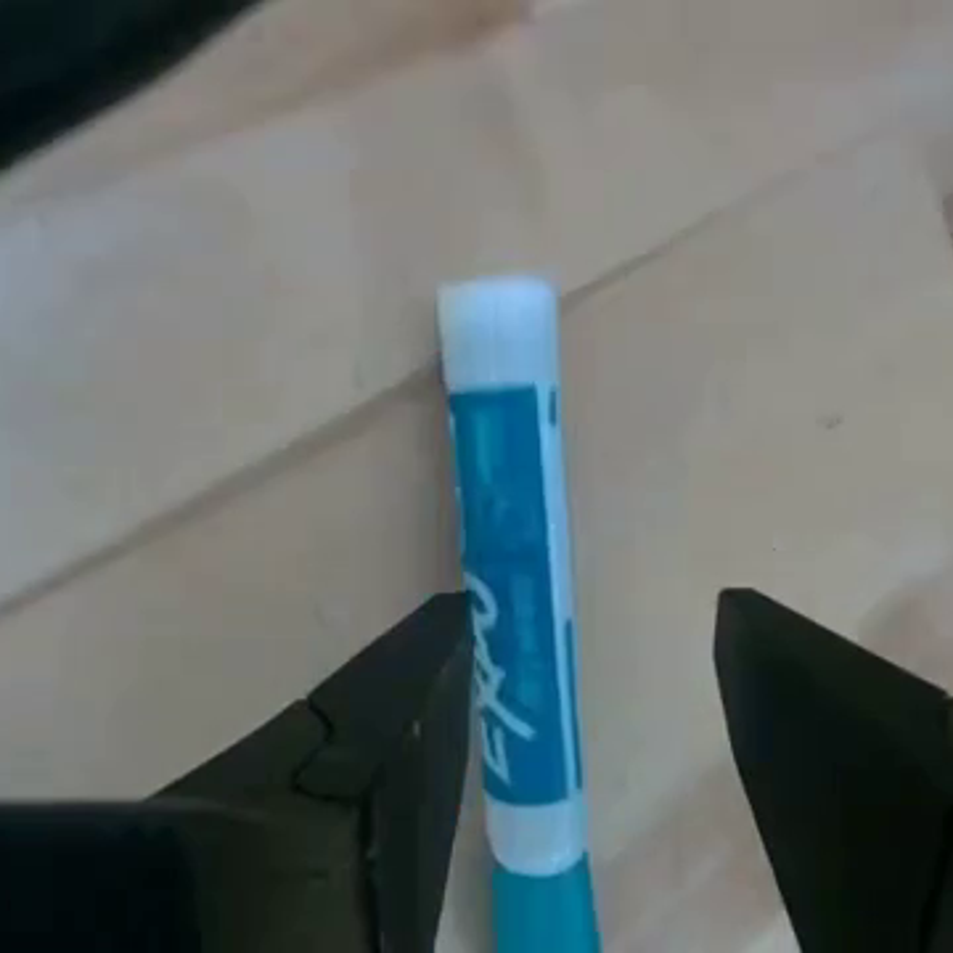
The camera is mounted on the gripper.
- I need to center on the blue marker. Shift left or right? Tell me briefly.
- Pretty sure it's left.
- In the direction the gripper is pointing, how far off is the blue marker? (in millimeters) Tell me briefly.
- Estimated 33 mm.
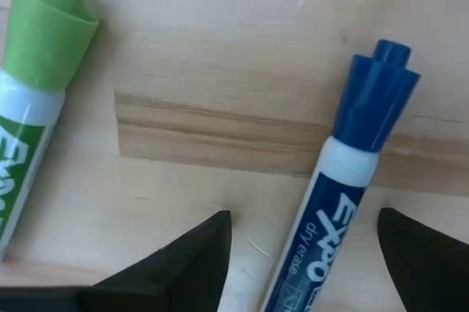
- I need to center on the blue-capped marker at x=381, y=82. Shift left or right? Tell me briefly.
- Pretty sure it's right.
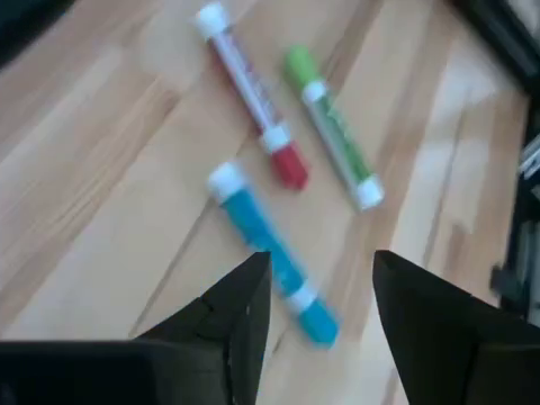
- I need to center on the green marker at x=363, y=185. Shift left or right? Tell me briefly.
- Pretty sure it's right.
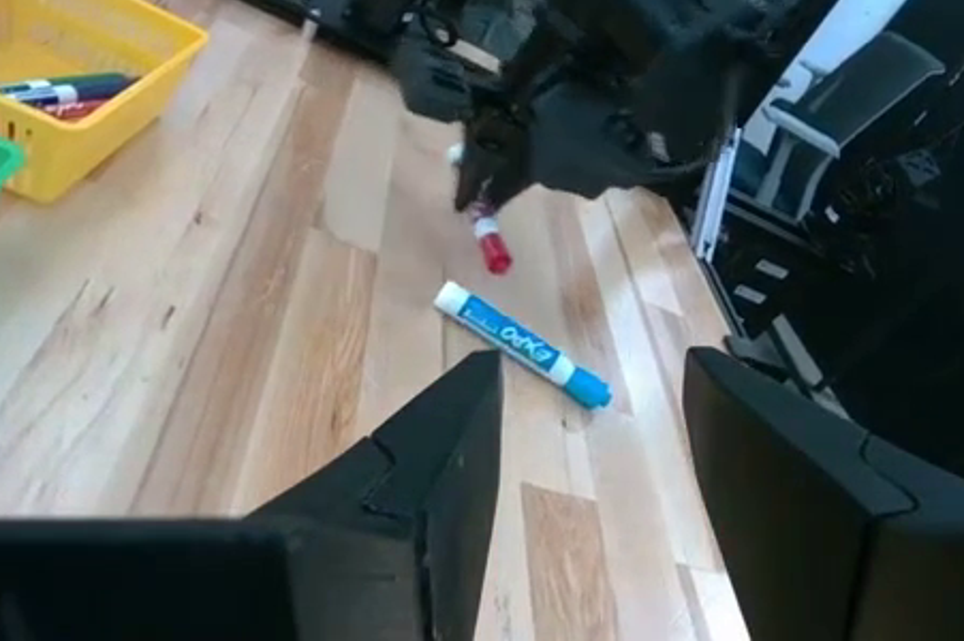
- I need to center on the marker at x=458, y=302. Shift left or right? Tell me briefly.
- Pretty sure it's left.
